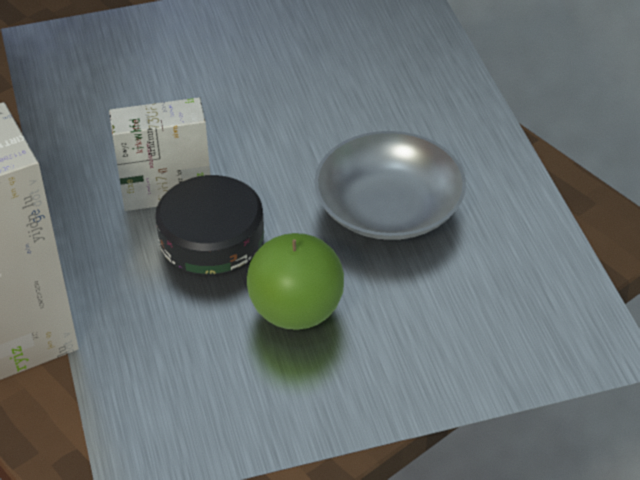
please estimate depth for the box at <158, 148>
109.7 cm
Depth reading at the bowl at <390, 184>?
115.2 cm
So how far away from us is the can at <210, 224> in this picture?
107.9 cm
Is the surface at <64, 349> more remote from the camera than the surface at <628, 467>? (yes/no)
No
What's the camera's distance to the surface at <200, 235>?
107.1 cm
